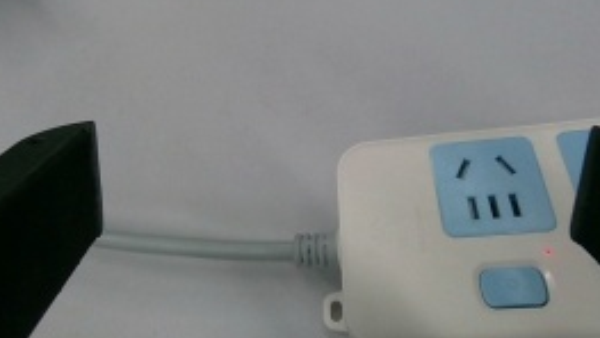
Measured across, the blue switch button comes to 0.011 m.
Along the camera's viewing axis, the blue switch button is 0.145 m out.
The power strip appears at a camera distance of 0.147 m.
